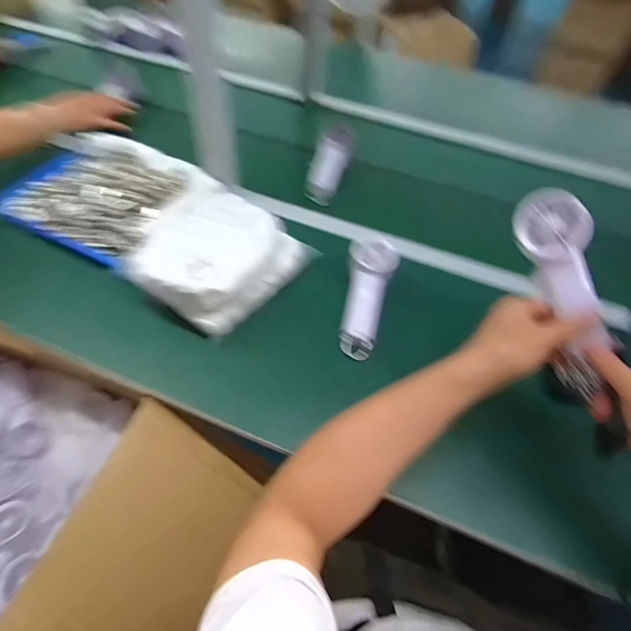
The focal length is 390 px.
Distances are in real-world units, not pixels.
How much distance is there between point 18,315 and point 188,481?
2.488ft

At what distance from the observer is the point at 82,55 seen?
1.171 m

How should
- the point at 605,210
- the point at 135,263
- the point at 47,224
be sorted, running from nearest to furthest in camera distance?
the point at 135,263 < the point at 47,224 < the point at 605,210

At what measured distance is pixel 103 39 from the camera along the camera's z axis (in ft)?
3.902

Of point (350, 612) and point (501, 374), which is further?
point (350, 612)

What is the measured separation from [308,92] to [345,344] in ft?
2.585

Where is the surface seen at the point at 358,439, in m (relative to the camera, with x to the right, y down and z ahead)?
(0.042, 0.122, 0.383)

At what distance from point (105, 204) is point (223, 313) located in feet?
0.991

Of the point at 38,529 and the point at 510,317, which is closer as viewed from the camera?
the point at 510,317

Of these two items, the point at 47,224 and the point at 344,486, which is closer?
the point at 344,486

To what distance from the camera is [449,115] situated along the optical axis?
59.13 inches

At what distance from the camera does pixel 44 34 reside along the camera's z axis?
1.194m

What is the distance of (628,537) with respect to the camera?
43.8 cm

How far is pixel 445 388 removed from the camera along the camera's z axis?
368 mm

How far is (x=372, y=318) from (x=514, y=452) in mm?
258

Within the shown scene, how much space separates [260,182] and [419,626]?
97.8 cm

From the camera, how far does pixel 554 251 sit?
1.327 feet

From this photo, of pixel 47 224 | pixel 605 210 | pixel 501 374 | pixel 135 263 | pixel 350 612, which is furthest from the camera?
pixel 605 210

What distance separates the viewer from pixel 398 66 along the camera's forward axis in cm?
160.1

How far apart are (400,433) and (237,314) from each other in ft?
0.992

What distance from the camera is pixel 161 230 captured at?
24.35 inches

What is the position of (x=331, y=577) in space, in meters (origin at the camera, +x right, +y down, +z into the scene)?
(0.022, 0.353, 0.526)

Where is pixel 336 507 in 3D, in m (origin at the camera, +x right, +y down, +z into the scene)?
(0.021, 0.186, 0.378)
